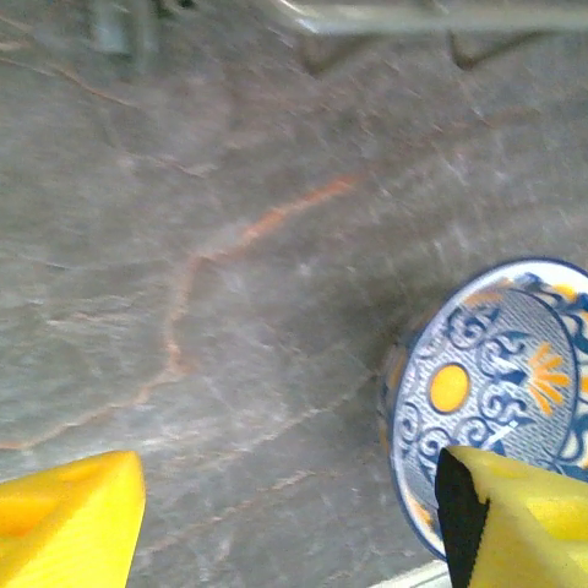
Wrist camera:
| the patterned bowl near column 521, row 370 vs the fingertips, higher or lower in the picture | higher |
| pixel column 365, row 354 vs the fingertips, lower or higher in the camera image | higher |
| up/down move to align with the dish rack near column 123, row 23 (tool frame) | 8 cm up |
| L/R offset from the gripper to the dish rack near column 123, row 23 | 6 cm to the left |
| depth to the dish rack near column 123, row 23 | 16 cm |
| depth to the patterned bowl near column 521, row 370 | 23 cm |
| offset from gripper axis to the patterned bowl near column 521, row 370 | 11 cm to the right, then 6 cm down |
